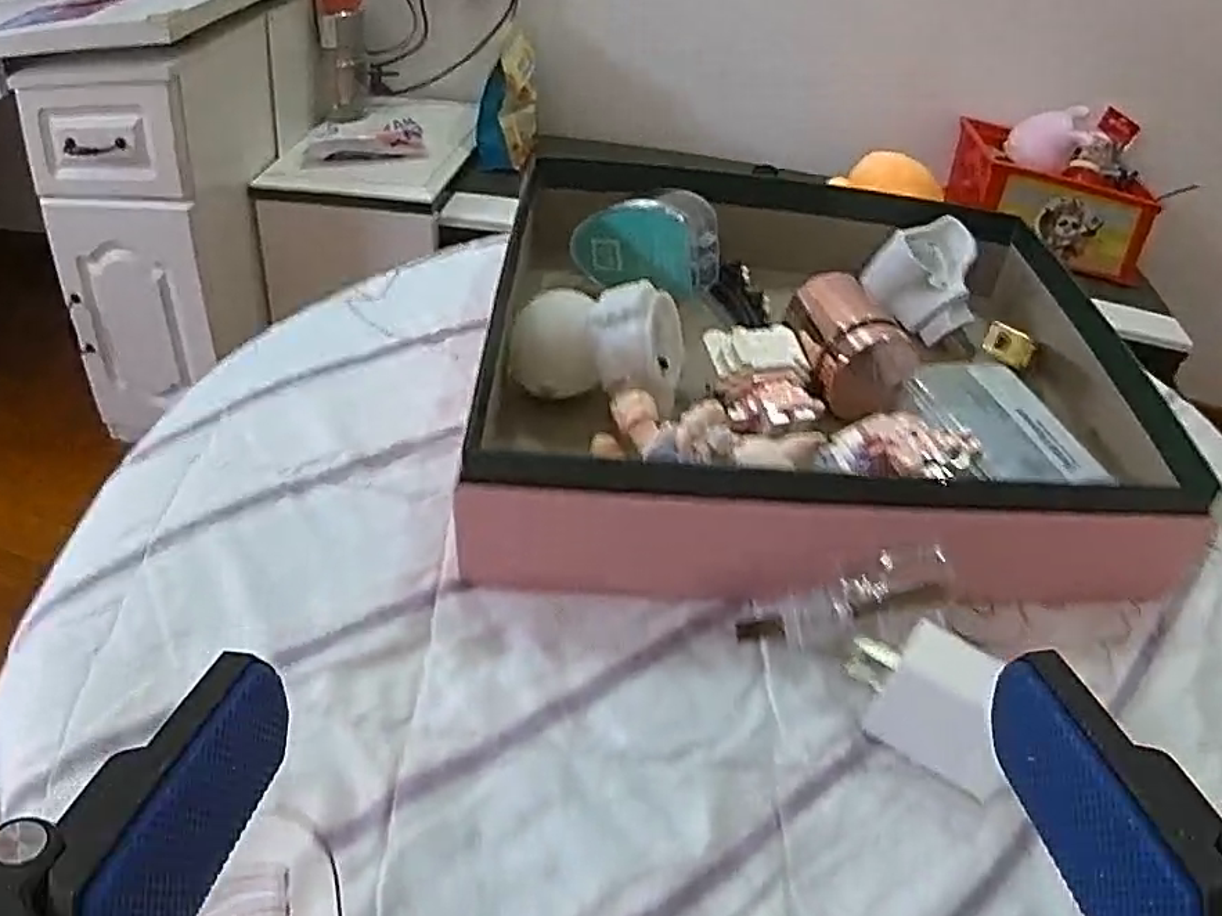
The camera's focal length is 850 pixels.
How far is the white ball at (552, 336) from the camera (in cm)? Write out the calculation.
True size ~ 4.4 cm
Endpoints: (552, 289), (552, 399)
Size in the image = 399 - 289 = 110 px
Distance from the camera = focal length * true size / size in the image = 850 * 4.4 / 110 = 34.0 cm
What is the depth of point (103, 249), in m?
1.044
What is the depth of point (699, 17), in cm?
129.8
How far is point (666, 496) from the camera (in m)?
0.255
